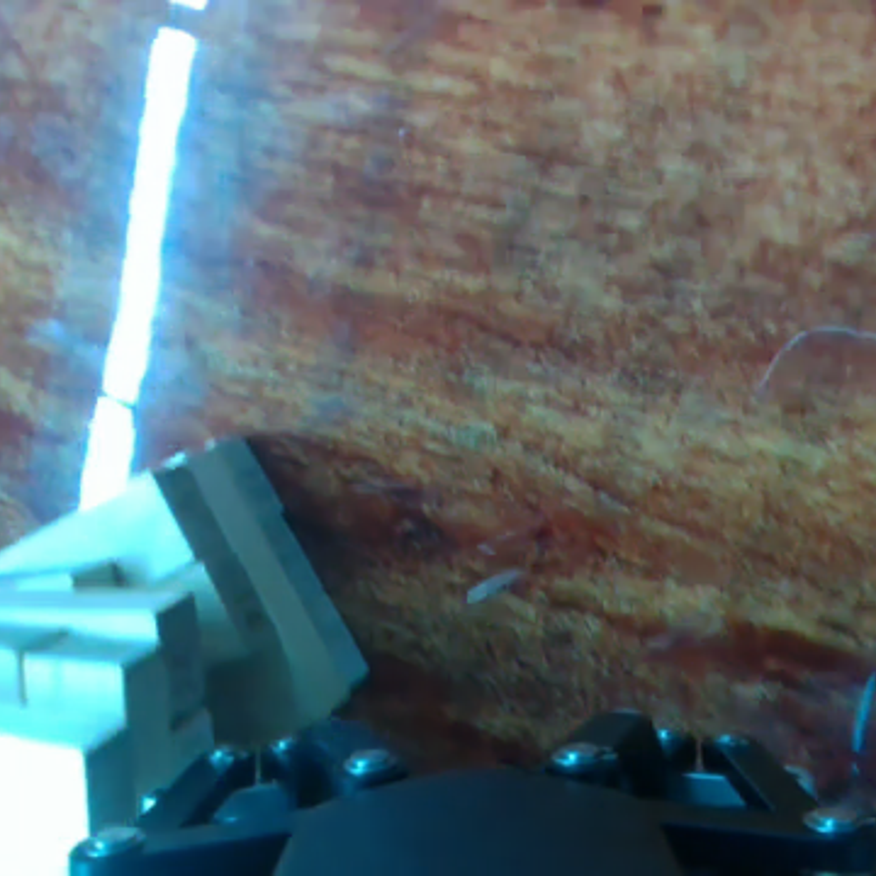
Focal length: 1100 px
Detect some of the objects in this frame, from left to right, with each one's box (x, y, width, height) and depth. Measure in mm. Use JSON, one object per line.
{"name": "white wooden block", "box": [22, 638, 153, 167], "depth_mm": 213}
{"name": "white wooden block", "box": [178, 455, 189, 270], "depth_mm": 282}

